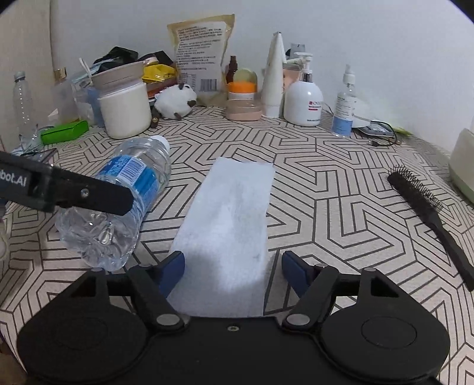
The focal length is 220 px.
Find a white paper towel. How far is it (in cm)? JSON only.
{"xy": [231, 207], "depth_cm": 20.6}
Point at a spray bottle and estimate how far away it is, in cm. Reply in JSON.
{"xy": [344, 104], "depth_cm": 31.6}
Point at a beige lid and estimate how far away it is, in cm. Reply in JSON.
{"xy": [118, 78], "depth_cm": 27.9}
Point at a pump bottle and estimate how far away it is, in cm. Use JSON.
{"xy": [302, 101], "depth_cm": 35.5}
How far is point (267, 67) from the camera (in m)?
0.37
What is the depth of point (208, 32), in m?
0.37
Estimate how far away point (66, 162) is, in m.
0.31
